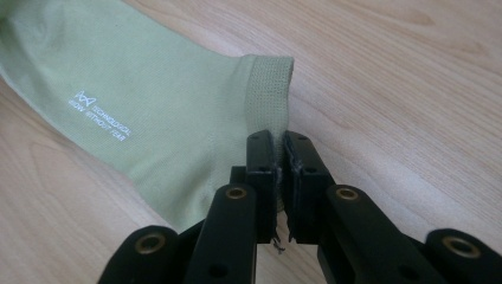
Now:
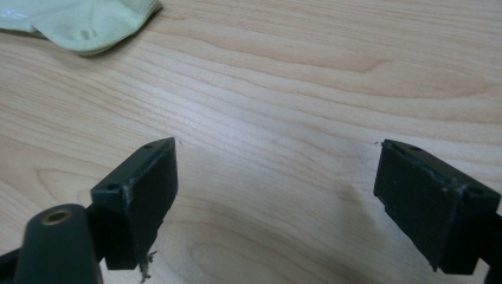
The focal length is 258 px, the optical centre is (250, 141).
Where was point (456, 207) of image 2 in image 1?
on the gripper
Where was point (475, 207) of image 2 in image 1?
on the gripper
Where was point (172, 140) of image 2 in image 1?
on the gripper
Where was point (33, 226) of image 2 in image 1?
on the gripper
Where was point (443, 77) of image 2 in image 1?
out of view
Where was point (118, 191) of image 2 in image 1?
on the gripper
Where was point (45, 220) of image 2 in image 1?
on the gripper
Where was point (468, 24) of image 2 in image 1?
out of view
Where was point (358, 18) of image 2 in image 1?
out of view
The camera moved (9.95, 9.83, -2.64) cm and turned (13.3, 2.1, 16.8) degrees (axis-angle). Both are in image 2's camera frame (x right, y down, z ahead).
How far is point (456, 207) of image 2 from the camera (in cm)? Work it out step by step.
Same point in image 1: it moves with the camera, so can't triangulate
Estimated depth ≈ 6.2 cm
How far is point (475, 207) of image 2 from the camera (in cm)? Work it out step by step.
Same point in image 1: it moves with the camera, so can't triangulate
Estimated depth ≈ 6.0 cm
